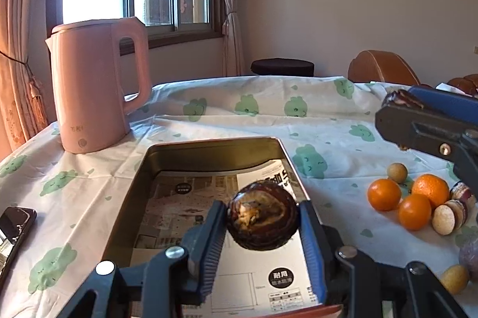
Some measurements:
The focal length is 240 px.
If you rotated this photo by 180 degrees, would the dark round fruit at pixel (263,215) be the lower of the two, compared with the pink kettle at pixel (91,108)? no
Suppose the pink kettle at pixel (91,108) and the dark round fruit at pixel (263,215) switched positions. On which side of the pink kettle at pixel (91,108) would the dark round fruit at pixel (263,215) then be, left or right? left
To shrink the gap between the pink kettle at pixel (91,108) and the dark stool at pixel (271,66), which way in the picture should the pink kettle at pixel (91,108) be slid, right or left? right
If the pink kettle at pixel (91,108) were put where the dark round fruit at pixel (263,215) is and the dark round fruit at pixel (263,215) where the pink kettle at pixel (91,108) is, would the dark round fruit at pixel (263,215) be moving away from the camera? yes
